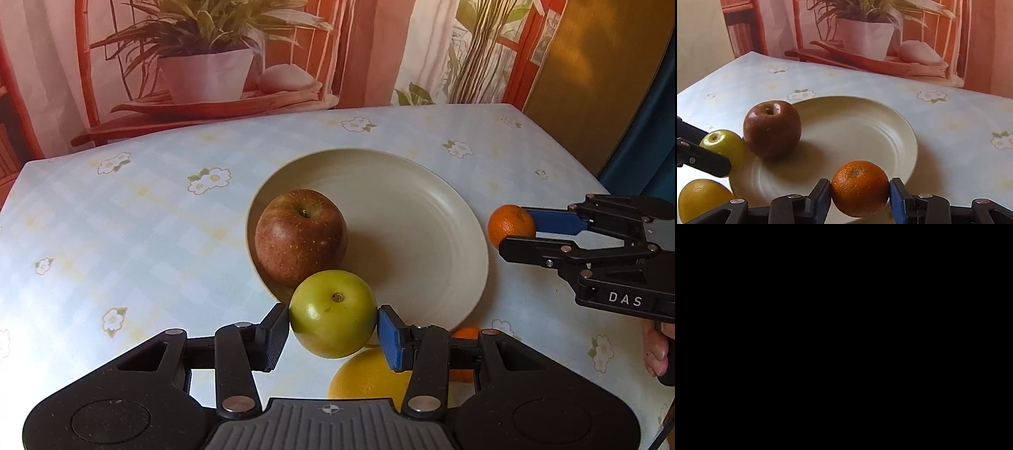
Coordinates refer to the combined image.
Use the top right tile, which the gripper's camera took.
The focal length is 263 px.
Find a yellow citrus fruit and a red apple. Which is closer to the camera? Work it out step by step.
Yellow citrus fruit: at (702, 199), depth ≈ 17.9 cm
Red apple: at (771, 129), depth ≈ 26.4 cm
Comparison: 17.9 < 26.4
Answer: yellow citrus fruit
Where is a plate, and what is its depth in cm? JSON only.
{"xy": [872, 131], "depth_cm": 30.7}
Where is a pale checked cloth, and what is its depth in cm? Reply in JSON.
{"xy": [1012, 159], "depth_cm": 27.2}
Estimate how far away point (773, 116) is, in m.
0.265
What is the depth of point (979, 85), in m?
0.484
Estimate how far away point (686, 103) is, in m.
0.425
